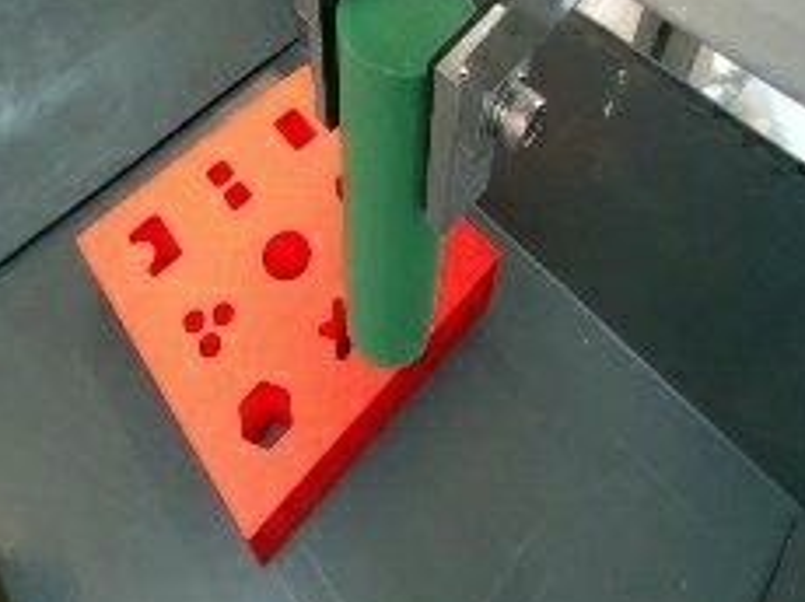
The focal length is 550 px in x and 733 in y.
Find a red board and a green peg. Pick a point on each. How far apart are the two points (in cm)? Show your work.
Red board: pixel (264, 285), depth ≈ 39.3 cm
Green peg: pixel (397, 180), depth ≈ 13.3 cm
Gap across the image ≈ 8.6 cm
Depth gap = 39.3 - 13.3 = 26.0 cm
Distance = sqrt(gap across the image^2 + depth gap^2) = sqrt(8.6^2 + 26.0^2) = 27.4 cm
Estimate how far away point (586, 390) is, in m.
0.409
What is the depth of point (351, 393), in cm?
35.5
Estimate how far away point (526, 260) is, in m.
0.464
